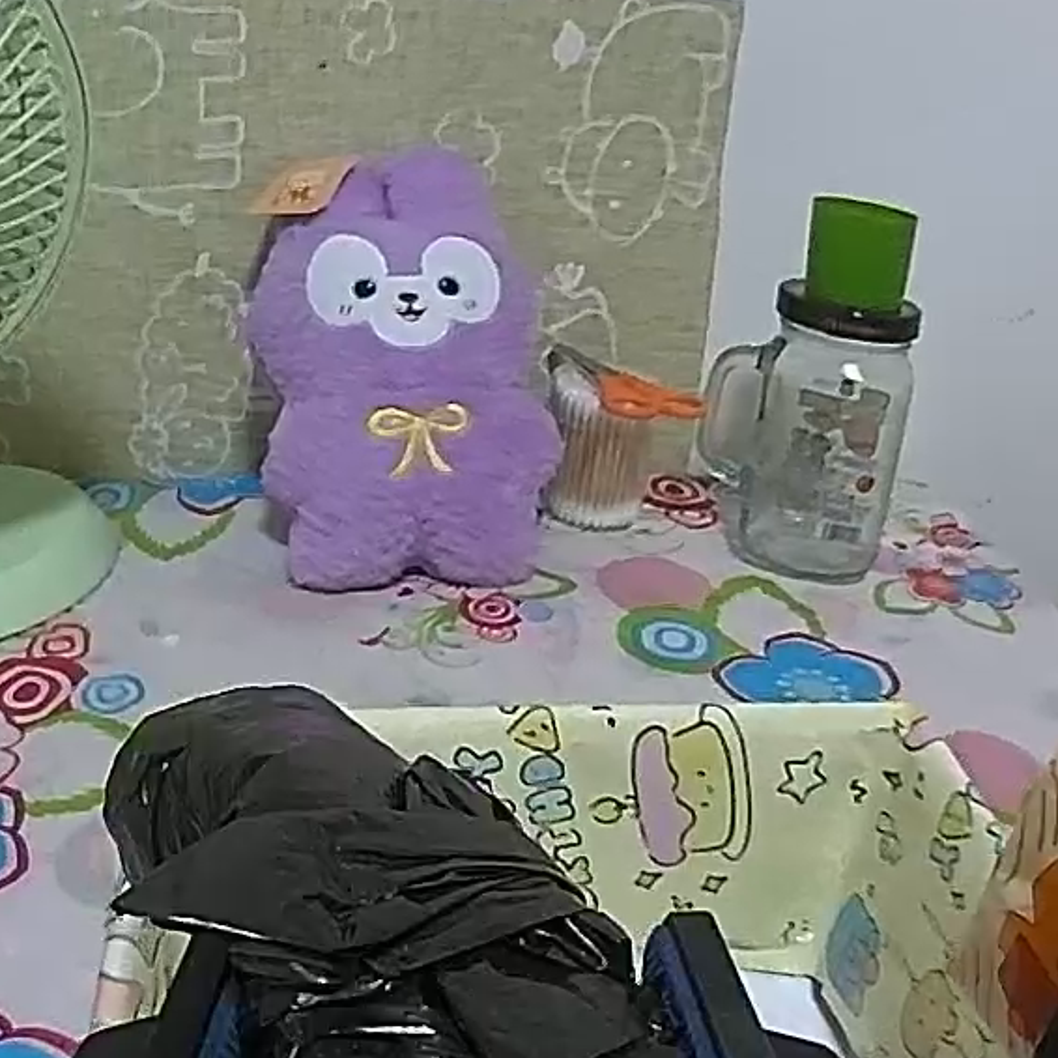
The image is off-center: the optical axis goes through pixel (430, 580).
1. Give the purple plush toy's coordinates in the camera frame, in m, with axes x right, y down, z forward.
(-0.026, -0.147, 0.509)
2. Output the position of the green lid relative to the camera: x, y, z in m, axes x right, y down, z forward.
(0.189, -0.173, 0.488)
